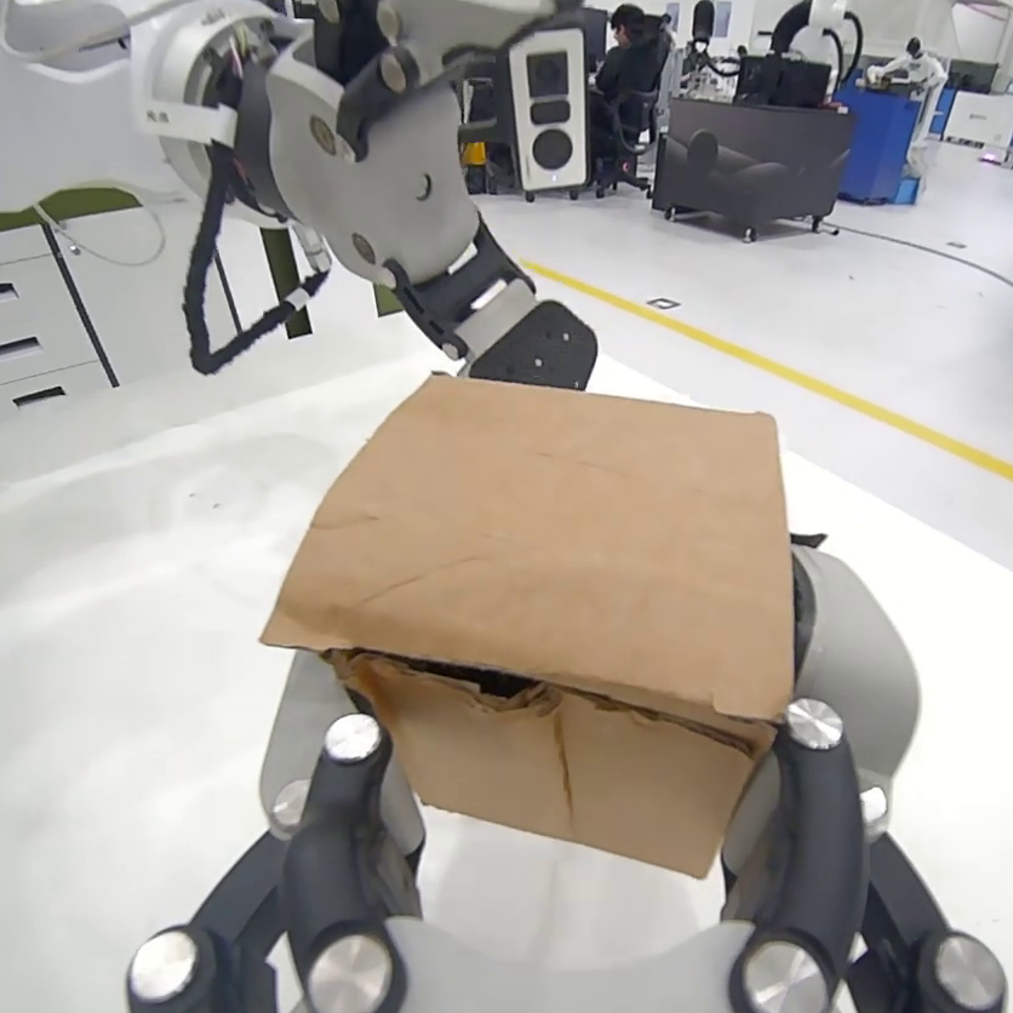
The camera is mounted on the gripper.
Q1. what is distance of the brown carton at pixel column 555, row 593 to the camera
Answer in mm.
A1. about 86 mm

Q2. Not the length, the width: how wide is the brown carton at pixel column 555, row 593 (mm)?
A2. about 78 mm

